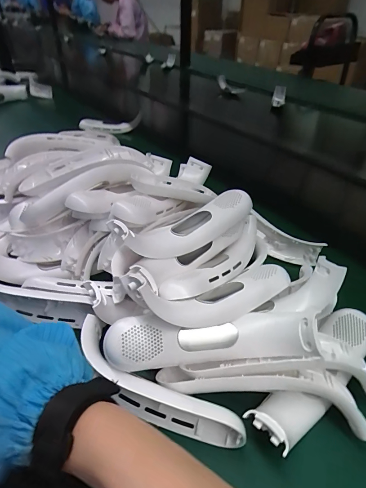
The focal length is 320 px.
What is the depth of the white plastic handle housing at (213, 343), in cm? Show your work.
Edge pixels: (102, 346), (316, 328)
Physical size: about 21.0 cm
Size in pixels = sqrt((316 - 102)^2 + (346 - 328)^2) = 215 px
Depth = focal length * physical size / size in pixels = 320 * 21.0 / 215 = 31.3 cm
